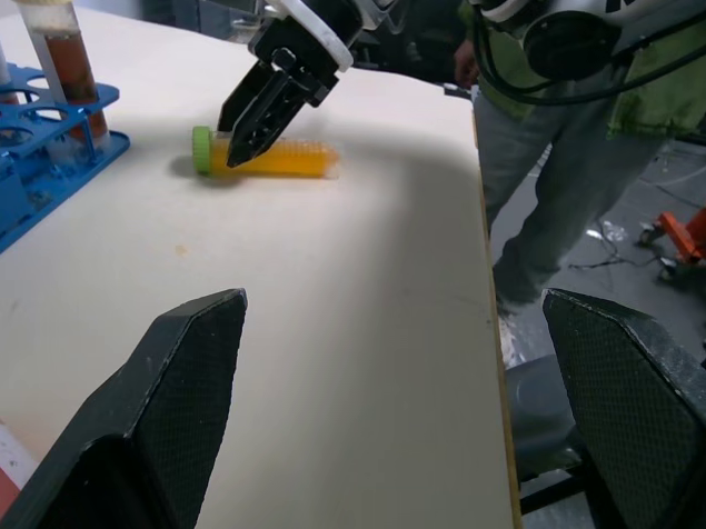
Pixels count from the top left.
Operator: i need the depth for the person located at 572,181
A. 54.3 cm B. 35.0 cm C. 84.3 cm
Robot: C.
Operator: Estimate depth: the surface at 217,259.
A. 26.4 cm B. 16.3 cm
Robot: A.
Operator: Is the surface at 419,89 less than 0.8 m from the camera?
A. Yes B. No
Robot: A.
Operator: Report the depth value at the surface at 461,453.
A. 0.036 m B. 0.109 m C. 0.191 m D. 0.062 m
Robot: C.
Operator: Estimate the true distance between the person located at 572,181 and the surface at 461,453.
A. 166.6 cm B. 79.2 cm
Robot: B.
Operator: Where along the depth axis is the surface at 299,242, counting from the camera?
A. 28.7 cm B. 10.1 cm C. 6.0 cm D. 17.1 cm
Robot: A.
